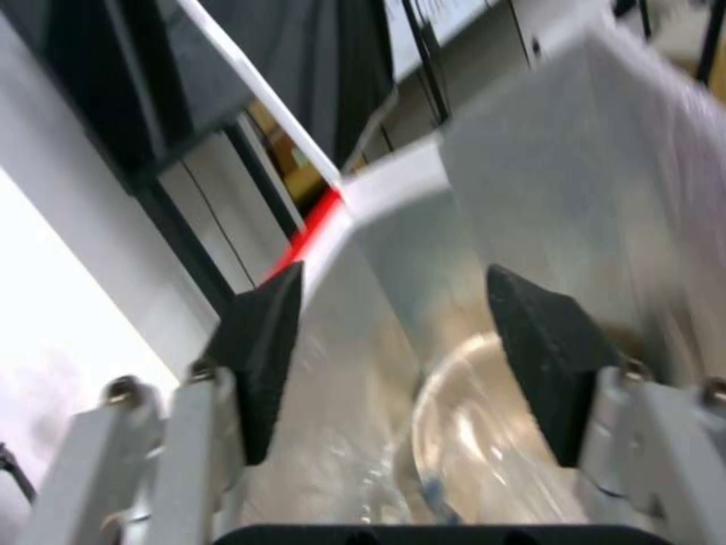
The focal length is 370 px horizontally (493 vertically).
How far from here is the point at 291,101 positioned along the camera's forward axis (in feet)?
2.708

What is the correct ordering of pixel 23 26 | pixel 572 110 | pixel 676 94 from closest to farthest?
pixel 676 94
pixel 572 110
pixel 23 26

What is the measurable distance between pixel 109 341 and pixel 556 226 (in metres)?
0.818

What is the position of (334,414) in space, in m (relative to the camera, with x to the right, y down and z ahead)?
(-0.024, 0.084, 0.306)

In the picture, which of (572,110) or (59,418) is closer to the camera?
(572,110)

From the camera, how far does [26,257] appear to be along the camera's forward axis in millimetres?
679

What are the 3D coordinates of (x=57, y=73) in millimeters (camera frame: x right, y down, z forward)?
(-481, -245, 576)

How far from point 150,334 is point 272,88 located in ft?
1.554

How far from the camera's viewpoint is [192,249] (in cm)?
82.8

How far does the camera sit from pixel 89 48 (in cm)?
61.9

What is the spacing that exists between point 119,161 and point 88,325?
0.264 meters

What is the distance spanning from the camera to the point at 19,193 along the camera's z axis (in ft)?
2.099

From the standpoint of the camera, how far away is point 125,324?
2.404 ft

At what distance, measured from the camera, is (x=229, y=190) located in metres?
1.089

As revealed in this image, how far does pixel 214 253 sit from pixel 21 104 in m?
0.408

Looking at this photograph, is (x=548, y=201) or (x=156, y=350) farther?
(x=156, y=350)

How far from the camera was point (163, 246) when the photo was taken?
0.869 m

